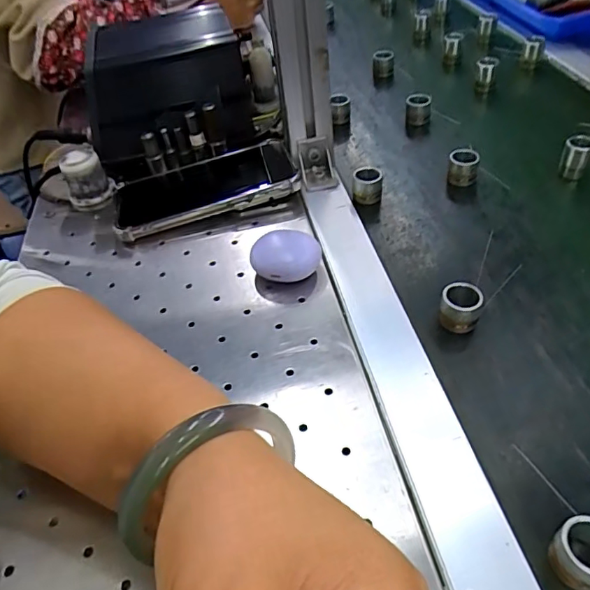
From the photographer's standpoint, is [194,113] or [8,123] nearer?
[194,113]

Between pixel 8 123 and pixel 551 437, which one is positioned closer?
pixel 551 437

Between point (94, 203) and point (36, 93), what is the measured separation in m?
0.323

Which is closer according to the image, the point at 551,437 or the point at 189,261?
the point at 551,437

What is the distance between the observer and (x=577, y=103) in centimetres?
53.7

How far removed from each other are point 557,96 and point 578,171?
17.0 cm

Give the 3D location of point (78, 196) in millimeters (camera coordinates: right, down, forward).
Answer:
(-205, -94, 477)

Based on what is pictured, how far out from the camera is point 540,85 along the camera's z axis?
0.559 metres

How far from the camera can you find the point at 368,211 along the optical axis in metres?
0.442

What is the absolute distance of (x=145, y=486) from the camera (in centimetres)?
17.8

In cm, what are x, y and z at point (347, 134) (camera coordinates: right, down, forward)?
(5.6, -17.1, 53.6)

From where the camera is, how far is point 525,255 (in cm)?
36.8

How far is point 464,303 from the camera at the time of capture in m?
0.324

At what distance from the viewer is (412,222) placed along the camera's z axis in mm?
414

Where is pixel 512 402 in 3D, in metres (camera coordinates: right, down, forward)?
(0.127, 0.063, 0.293)

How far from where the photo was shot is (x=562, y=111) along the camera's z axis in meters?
0.525

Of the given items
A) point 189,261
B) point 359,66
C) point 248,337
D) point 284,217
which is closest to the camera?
point 248,337

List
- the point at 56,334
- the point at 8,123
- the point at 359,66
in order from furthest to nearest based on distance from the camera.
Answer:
the point at 8,123
the point at 359,66
the point at 56,334

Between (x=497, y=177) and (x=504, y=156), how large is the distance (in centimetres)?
4.6

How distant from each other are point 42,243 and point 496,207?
41.0cm

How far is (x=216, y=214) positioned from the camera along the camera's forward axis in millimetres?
439

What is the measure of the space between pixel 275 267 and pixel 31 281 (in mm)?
161

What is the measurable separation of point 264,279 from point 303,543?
0.810 feet
